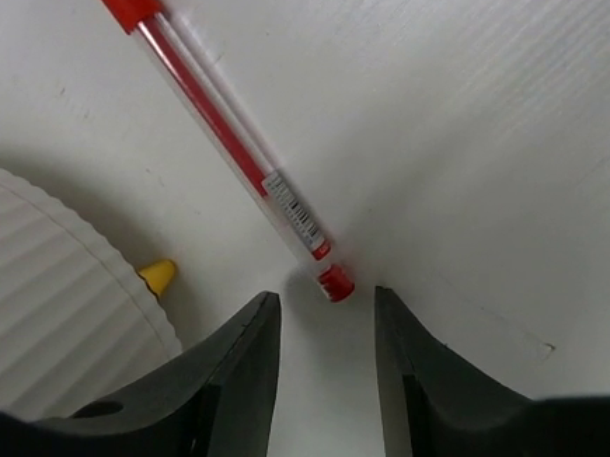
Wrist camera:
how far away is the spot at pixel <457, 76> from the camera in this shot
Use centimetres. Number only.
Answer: 12.0
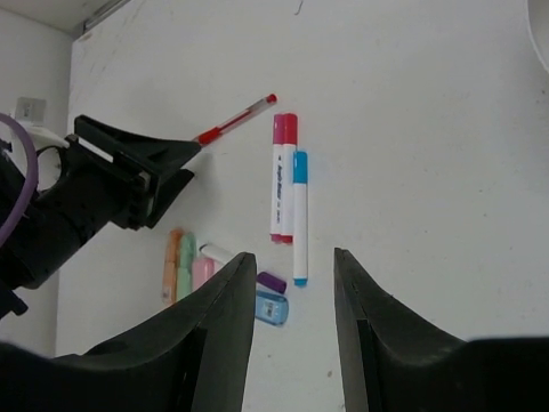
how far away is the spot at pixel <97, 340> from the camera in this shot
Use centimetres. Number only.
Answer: 64.3
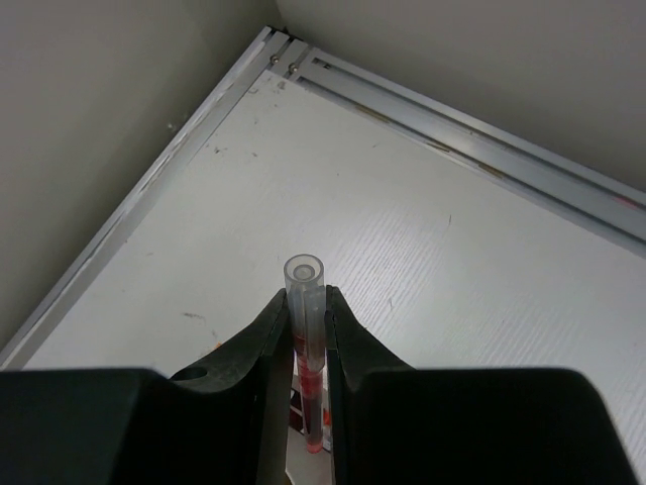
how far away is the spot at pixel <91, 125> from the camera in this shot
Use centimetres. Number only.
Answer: 39.4
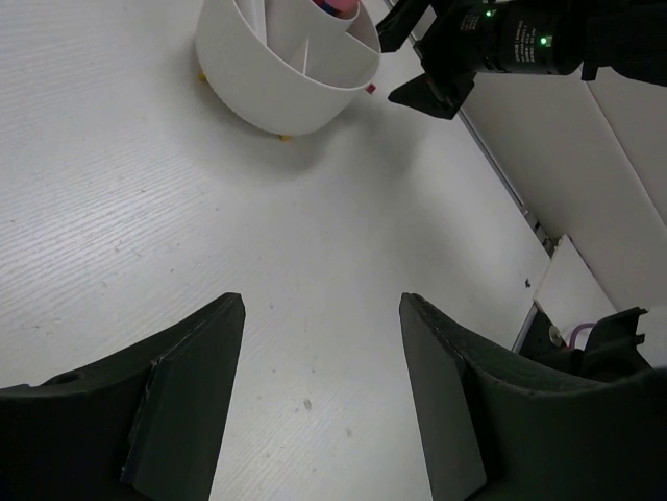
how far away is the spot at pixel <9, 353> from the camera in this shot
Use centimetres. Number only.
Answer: 22.8
